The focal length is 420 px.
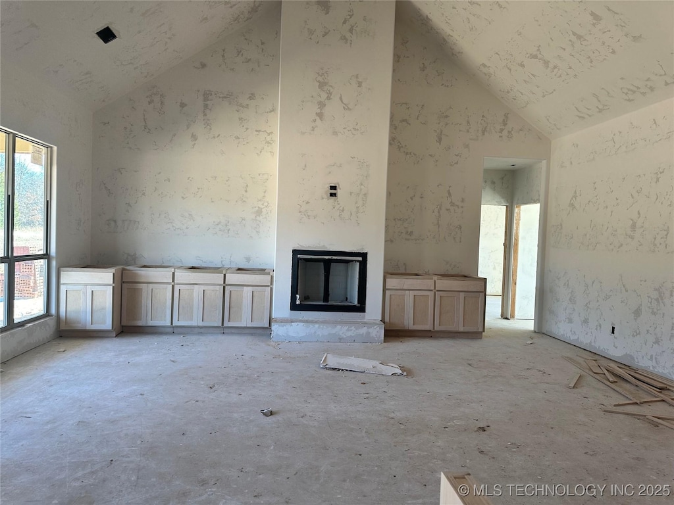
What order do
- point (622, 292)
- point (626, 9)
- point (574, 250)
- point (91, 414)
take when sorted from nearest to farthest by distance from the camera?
point (91, 414)
point (626, 9)
point (622, 292)
point (574, 250)

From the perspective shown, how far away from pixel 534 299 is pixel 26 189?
720 cm

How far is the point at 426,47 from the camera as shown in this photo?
248 inches

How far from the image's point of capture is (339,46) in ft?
17.8

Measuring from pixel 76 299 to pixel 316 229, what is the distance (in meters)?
3.06

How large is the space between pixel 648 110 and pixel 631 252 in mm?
1551

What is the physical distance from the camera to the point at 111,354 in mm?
4523

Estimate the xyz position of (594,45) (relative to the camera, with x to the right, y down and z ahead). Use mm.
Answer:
(2600, -2094, 4230)

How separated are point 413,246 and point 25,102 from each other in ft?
16.6

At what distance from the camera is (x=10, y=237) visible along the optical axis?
13.7ft

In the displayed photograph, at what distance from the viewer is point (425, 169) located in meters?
6.40

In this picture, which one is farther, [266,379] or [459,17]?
[459,17]

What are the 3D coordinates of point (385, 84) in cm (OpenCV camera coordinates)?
(63, -220, 548)

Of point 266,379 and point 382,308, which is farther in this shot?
point 382,308

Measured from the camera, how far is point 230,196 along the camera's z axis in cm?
609

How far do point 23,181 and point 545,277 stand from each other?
6878 mm

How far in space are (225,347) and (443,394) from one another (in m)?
2.61

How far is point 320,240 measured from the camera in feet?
18.1

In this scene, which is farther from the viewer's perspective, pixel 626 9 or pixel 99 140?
pixel 99 140

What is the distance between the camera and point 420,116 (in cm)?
636

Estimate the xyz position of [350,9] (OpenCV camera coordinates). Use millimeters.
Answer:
(174, -3133, 5387)

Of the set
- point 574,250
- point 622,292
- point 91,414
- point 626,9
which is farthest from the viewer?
point 574,250

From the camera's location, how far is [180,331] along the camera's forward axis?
5586mm
